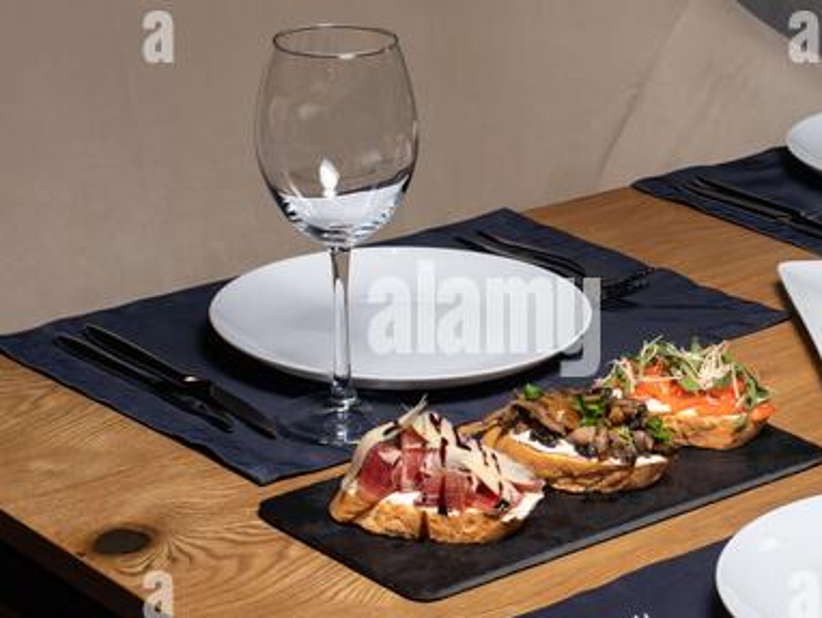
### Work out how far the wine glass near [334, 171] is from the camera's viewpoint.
5.4ft

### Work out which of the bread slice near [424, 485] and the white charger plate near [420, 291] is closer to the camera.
the bread slice

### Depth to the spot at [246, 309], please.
6.1ft

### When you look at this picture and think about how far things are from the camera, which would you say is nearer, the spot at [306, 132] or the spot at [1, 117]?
the spot at [306, 132]

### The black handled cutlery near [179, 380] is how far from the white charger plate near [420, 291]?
0.7ft

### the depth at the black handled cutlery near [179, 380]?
5.8ft

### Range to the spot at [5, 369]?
6.0ft

